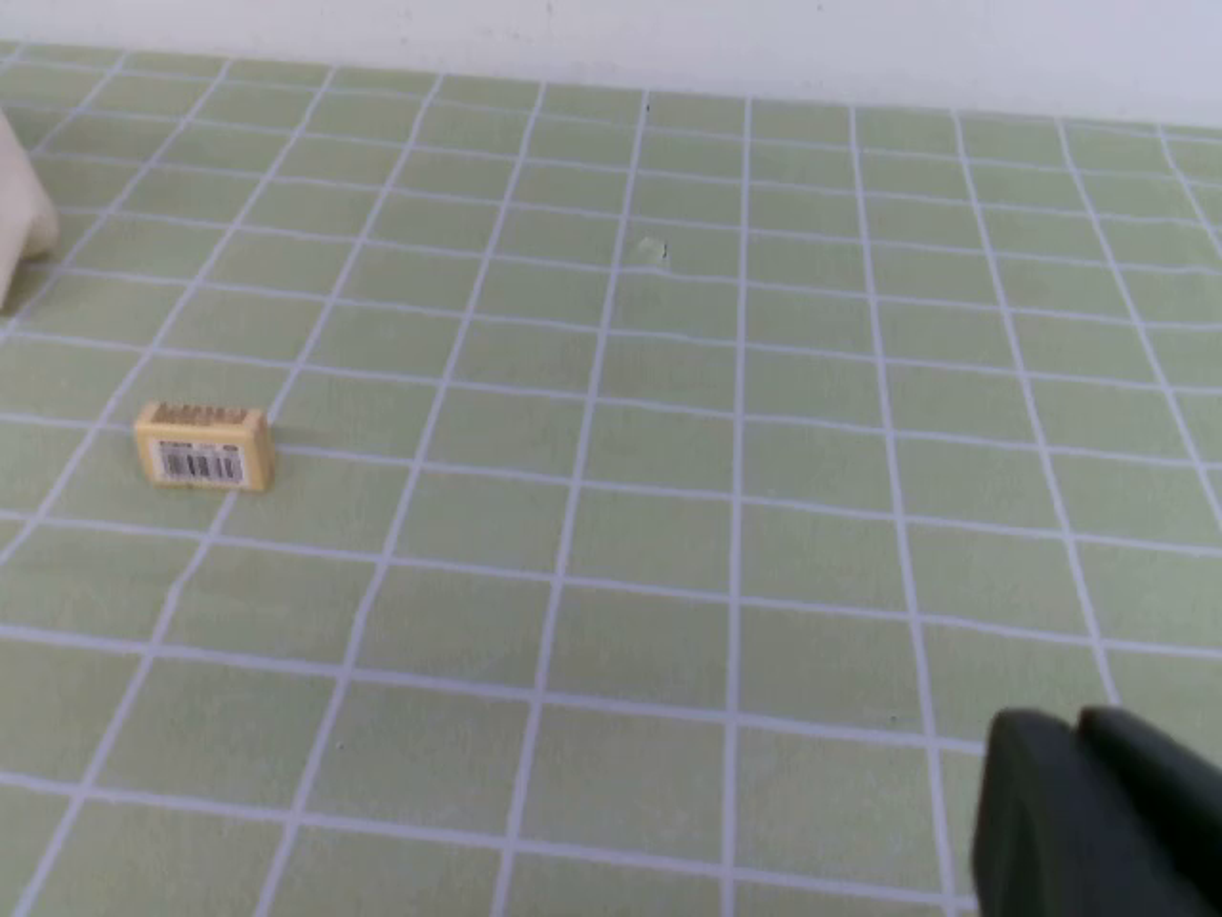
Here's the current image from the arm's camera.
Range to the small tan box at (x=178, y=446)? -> About 33.2cm
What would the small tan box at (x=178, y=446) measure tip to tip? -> About 3.6cm
